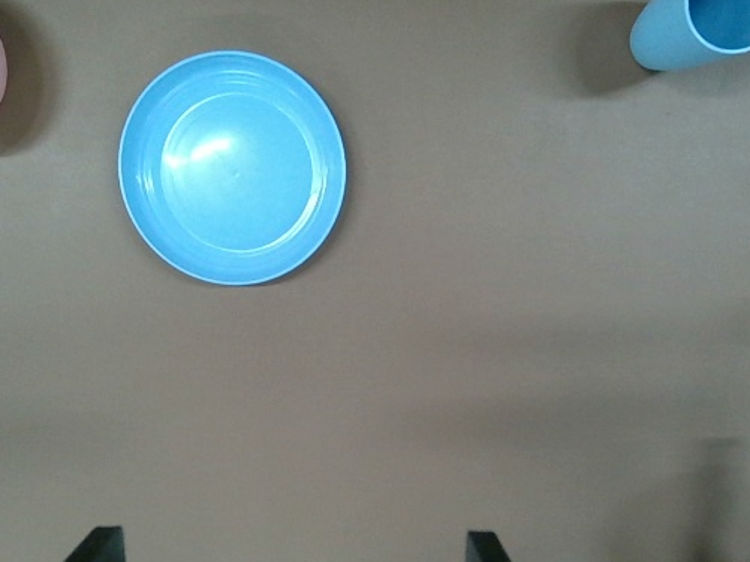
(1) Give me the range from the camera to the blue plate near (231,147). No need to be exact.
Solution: 20 in
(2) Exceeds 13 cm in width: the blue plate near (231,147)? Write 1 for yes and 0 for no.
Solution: 1
